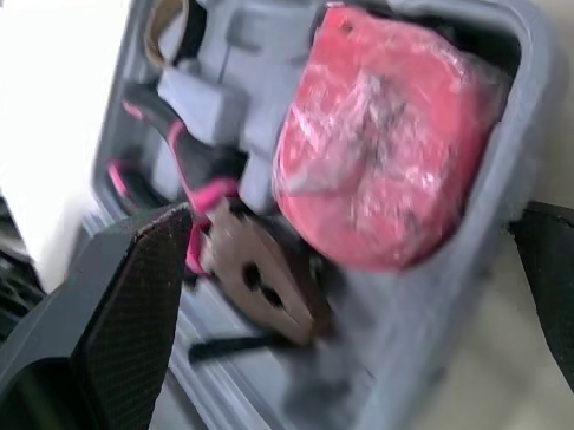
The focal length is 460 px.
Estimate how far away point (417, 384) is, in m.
0.093
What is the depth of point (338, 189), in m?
0.102
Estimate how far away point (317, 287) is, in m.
0.124
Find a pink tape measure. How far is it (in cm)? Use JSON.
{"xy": [380, 143], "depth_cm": 9.5}
